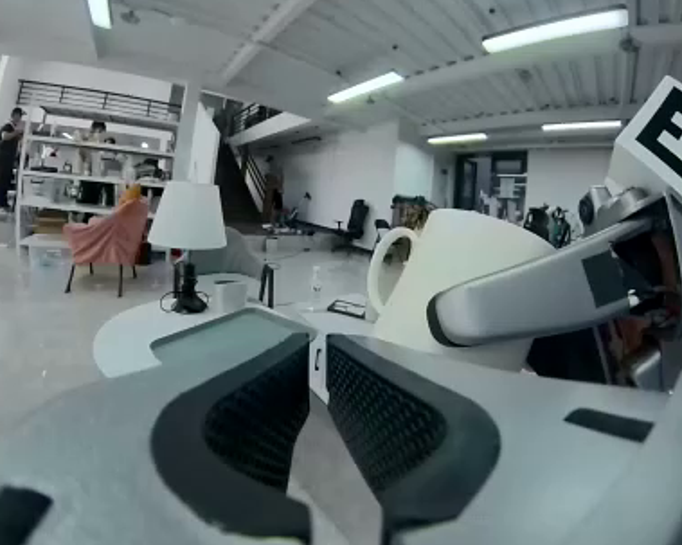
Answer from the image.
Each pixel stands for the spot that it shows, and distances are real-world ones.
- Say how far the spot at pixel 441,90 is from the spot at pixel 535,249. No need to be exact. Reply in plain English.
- The direct distance between the spot at pixel 441,90 and the spot at pixel 535,249 works out to 4.4 m.
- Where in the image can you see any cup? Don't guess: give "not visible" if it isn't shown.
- 463,268
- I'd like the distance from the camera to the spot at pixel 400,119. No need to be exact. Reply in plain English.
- The spot at pixel 400,119 lies at roughly 4.5 m from the camera.
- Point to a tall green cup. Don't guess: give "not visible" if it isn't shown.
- not visible
